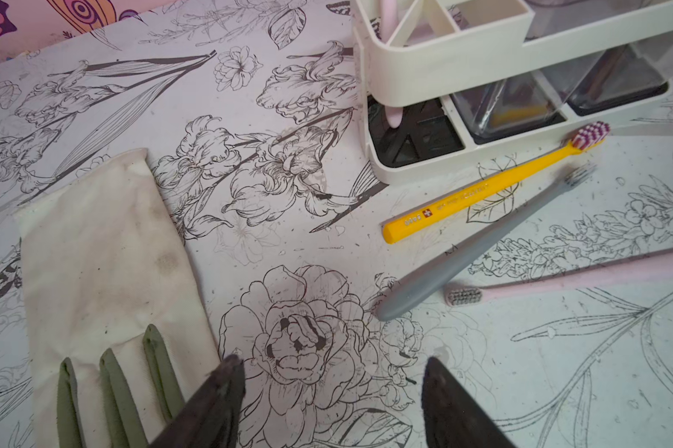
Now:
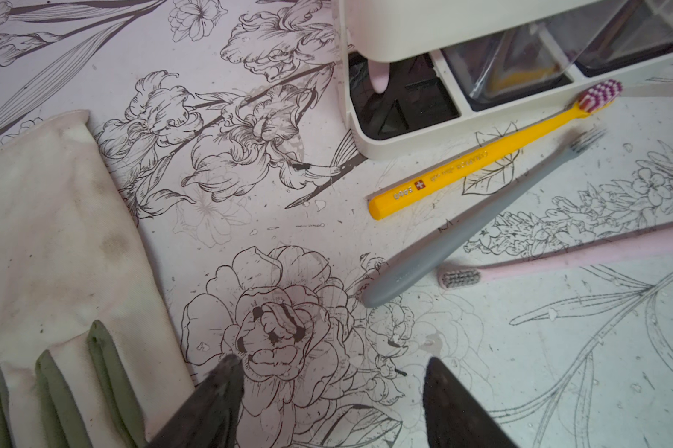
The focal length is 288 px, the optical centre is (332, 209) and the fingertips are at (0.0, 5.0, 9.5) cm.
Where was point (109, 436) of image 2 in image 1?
[159, 423]
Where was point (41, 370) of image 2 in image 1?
[104, 365]
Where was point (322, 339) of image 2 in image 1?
[340, 348]
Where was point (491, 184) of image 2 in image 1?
[493, 214]
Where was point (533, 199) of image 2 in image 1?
[532, 227]
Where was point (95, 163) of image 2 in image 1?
[152, 192]
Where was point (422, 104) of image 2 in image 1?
[431, 138]
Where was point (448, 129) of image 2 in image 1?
[455, 160]
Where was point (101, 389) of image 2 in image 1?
[153, 383]
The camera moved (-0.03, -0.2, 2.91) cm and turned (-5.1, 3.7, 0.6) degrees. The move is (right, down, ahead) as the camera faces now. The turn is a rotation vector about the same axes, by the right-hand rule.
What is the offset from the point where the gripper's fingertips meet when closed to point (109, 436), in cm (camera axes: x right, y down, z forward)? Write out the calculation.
In image 1: (159, 423)
Lens distortion: small
Without the rotation = (159, 423) rotated by (5.1, -3.7, -0.6) degrees = (146, 395)
Shift in y = 395 - 436 = -41 px
Pixels from centre = 395 - 209 = 186 px
Depth = (focal length * move down - pixels from centre * move ahead) / shift = (288 * (-0.2) - 186 * 2.91) / (-41) = (-57.6 - 541.26) / (-41) = -598.86 / (-41) = 14.6 cm
Right of the camera ≈ -11.3 cm
Down from the camera ≈ 10.8 cm
Offset = (right, down, depth) - fingertips = (-11.3, 10.8, 14.6) - (0.0, 5.0, 9.5) = (-11.3, 5.8, 5.1) cm
Between the fingers? no
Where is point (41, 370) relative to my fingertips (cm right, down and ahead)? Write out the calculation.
In image 1: (104, 365)
Lens distortion: small
Without the rotation = (104, 365) rotated by (5.1, -3.7, -0.6) degrees = (85, 343)
Shift in x = 85 - 41 = 44 px
Pixels from centre = 85 - 332 = -247 px
Depth = (focal length * move right - pixels from centre * move ahead) / shift = (288 * (-0.03) - (-247) * 2.91) / 44 = (-8.64 - (-718.77)) / 44 = 710.13 / 44 = 16.1 cm
Right of the camera ≈ -16.3 cm
Down from the camera ≈ 8.5 cm
Offset = (right, down, depth) - fingertips = (-16.3, 8.5, 16.1) - (0.0, 5.0, 9.5) = (-16.3, 3.5, 6.6) cm
Between the fingers? no
